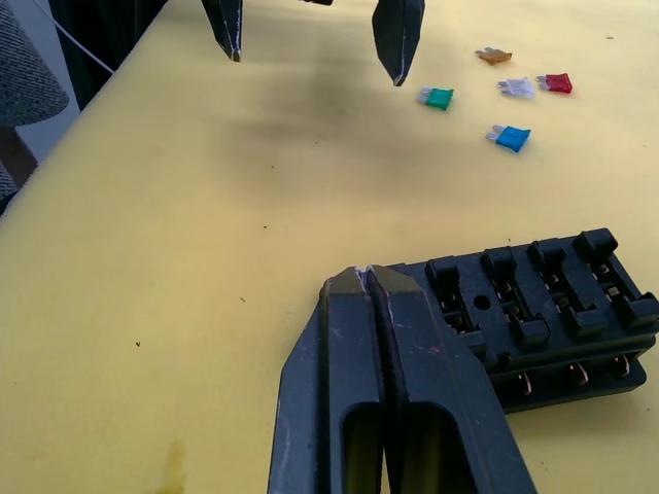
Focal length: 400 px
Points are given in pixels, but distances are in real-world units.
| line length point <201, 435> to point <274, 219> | 8.7 cm |
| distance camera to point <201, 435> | 11.6 cm |
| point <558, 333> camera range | 11.7 cm |
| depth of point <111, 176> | 18.4 cm |
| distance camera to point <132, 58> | 25.6 cm |
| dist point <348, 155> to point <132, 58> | 16.4 cm |
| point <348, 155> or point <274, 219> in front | Point <274, 219> |
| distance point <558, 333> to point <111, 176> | 18.9 cm |
